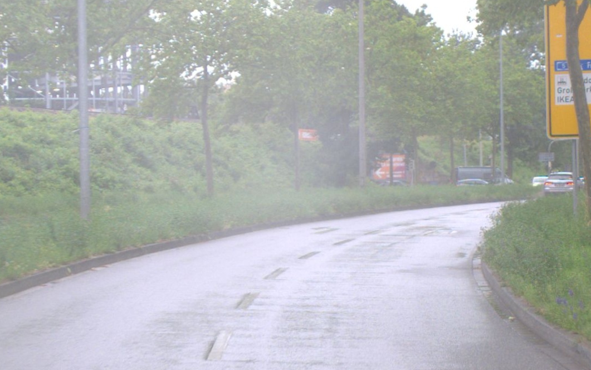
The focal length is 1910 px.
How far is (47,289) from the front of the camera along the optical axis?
23693 mm

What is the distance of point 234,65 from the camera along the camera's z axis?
77.6 meters

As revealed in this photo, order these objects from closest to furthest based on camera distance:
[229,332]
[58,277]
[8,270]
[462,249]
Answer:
[229,332] < [8,270] < [58,277] < [462,249]

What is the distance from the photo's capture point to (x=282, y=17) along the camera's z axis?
3153 inches

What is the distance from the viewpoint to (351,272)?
42.3 metres

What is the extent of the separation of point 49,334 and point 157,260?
1327 cm

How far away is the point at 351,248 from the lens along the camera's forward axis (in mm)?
42344

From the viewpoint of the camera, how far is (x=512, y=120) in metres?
42.2

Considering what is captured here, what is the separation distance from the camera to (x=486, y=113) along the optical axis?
42133mm

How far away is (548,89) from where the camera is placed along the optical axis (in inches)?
1653

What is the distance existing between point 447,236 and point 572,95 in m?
4.10

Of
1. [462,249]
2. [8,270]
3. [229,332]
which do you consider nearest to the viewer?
[229,332]

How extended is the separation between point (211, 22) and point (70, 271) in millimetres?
41056

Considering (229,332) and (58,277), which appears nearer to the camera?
(229,332)

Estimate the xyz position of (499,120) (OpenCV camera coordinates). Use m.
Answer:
(4.49, -1.41, 42.19)

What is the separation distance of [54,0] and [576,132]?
55.4 ft

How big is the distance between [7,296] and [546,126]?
21.7 metres

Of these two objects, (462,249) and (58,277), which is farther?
(462,249)

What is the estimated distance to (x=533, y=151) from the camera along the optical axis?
42.0 metres

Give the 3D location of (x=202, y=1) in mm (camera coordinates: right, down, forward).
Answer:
(-3270, -6399, 67285)

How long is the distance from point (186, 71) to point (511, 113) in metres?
36.3

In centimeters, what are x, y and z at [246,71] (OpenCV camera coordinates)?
(-200, -458, 7764)

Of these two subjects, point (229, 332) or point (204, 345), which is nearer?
point (204, 345)
